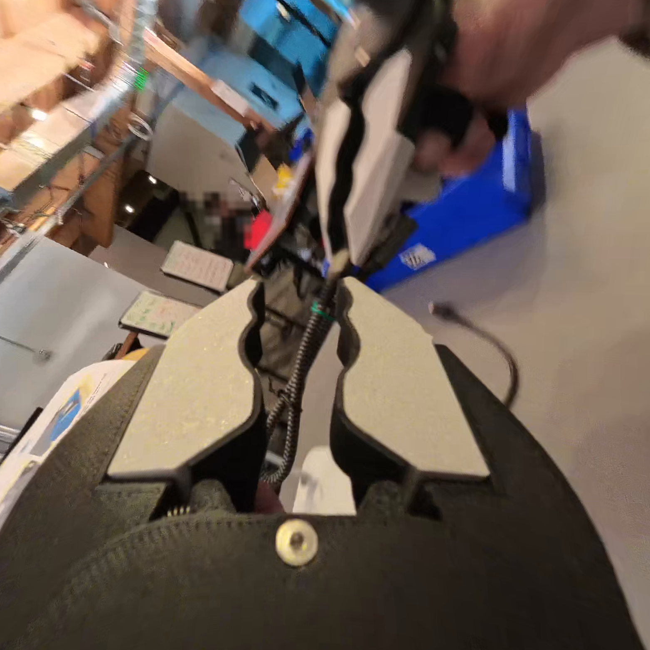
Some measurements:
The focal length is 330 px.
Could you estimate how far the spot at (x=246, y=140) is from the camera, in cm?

238.0 centimeters

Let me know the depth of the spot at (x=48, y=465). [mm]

60 millimeters

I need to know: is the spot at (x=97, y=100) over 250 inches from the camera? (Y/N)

N

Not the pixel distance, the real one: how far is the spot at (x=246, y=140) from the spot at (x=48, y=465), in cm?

276.9 centimeters

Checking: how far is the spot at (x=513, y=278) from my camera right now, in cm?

37.1 centimeters

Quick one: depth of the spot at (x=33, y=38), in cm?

279.3 centimeters

